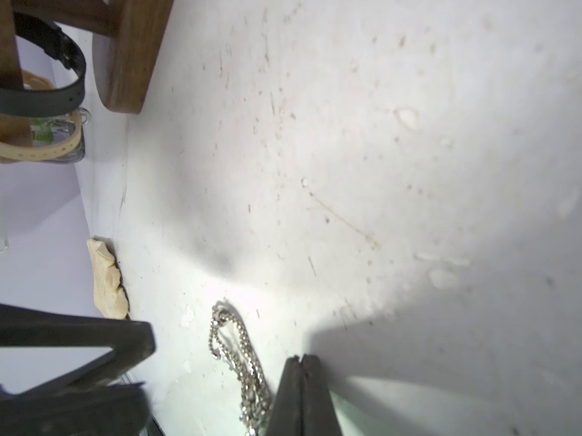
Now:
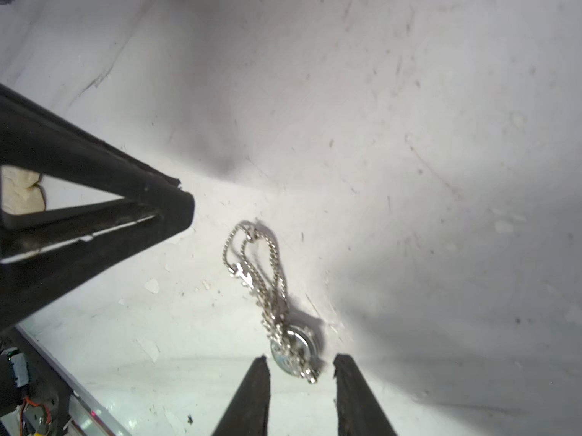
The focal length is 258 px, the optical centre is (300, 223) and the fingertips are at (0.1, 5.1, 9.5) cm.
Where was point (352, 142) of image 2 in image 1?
[263, 202]
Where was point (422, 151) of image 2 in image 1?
[321, 194]
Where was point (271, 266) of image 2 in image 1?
[242, 350]
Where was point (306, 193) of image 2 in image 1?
[247, 265]
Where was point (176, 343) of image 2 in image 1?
[212, 422]
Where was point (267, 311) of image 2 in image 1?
[252, 397]
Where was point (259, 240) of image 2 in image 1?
[226, 323]
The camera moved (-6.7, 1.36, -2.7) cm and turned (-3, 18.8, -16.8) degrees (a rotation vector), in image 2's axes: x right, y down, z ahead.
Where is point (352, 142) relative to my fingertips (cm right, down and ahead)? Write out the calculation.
In image 1: (263, 202)
Lens distortion: small
Without the rotation = (263, 202) rotated by (3, -18.8, 16.8) degrees = (181, 161)
Disparity in x = 181 − 352 = -171 px
Pixels from centre = 181 − 300 = -119 px
Depth = (focal length × move right − pixels from centre × move ahead) ÷ disparity = (258 × (-6.7) − (-119) × (-2.7)) ÷ (-171) = (-1728.6 − 321.3) ÷ (-171) = -2049.9 ÷ (-171) = 12.0 cm
Right of the camera ≈ 2.4 cm
Down from the camera ≈ -3.5 cm
From the fingertips = (right, down, depth) − fingertips = (2.4, -3.5, 12.0) − (0.1, 5.1, 9.5) = (2.3, -8.6, 2.5) cm
Would the fingertips close on that exact spot? no
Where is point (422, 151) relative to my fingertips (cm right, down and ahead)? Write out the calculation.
In image 1: (321, 194)
Lens distortion: small
Without the rotation = (321, 194) rotated by (3, -18.8, 16.8) degrees = (246, 174)
Disparity in x = 246 − 422 = -176 px
Pixels from centre = 246 − 300 = -54 px
Depth = (focal length × move right − pixels from centre × move ahead) ÷ disparity = (258 × (-6.7) − (-54) × (-2.7)) ÷ (-176) = (-1728.6 − 145.8) ÷ (-176) = -1874.4 ÷ (-176) = 10.7 cm
Right of the camera ≈ 5.1 cm
Down from the camera ≈ -2.8 cm
From the fingertips = (right, down, depth) − fingertips = (5.1, -2.8, 10.7) − (0.1, 5.1, 9.5) = (5.0, -7.9, 1.2) cm
Would the fingertips close on that exact spot? no
